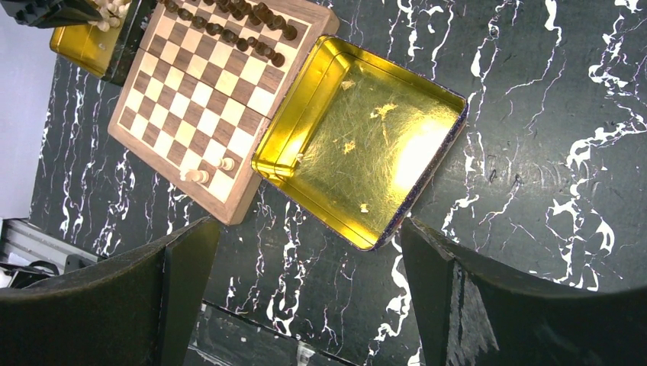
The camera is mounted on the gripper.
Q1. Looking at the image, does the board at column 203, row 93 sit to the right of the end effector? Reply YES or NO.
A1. NO

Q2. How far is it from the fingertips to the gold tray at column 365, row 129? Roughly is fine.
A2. 242 millimeters

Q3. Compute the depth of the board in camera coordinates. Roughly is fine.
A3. 443 millimeters

